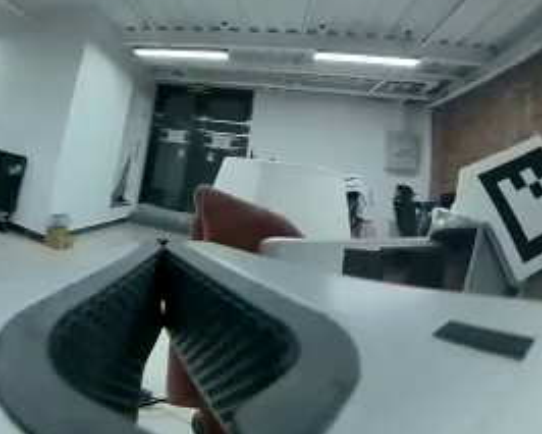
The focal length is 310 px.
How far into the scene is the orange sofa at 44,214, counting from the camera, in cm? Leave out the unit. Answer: Orange sofa not visible
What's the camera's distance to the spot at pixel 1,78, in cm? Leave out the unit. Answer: 249
